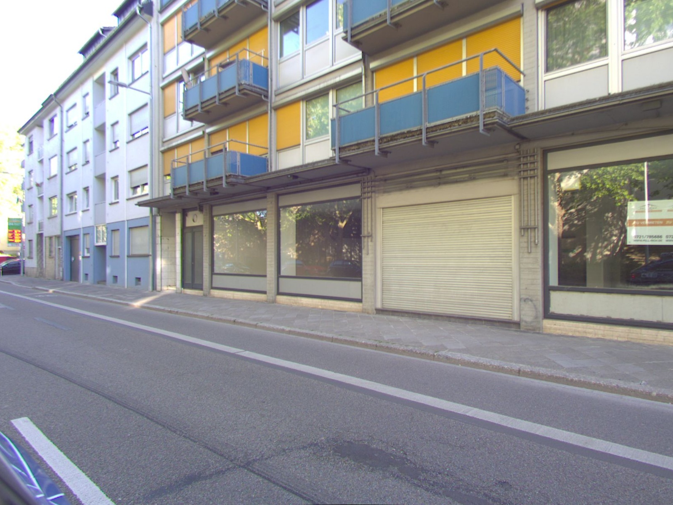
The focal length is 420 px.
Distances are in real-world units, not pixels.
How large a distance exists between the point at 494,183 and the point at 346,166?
349 cm

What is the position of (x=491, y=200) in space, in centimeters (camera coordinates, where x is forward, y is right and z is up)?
(842, 316, 103)

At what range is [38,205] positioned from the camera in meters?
35.2

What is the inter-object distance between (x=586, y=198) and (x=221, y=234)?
12476 mm

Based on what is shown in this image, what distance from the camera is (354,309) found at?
35.9ft

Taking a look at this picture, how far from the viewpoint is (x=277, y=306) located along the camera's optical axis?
12.9 metres

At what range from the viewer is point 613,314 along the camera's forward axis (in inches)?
273

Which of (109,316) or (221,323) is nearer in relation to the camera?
(221,323)

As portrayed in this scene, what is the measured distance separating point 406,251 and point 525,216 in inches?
113

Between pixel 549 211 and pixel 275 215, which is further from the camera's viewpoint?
pixel 275 215

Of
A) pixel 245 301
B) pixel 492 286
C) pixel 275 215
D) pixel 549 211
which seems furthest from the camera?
pixel 245 301

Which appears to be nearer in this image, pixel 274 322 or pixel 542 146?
pixel 542 146

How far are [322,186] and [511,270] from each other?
18.8 feet

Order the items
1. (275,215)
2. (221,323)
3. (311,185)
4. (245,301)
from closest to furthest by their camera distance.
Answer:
(221,323)
(311,185)
(275,215)
(245,301)

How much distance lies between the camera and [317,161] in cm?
1197

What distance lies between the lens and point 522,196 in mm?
7853

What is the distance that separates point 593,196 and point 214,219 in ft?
41.8

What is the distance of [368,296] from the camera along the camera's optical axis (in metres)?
10.5

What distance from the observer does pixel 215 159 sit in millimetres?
12913

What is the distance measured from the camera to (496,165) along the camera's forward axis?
817 cm

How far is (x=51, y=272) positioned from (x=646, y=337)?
3604 centimetres

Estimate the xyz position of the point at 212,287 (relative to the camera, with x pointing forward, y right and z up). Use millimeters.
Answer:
(15913, -4612, -1278)

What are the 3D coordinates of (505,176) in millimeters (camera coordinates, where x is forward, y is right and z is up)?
(8174, 3357, 1474)
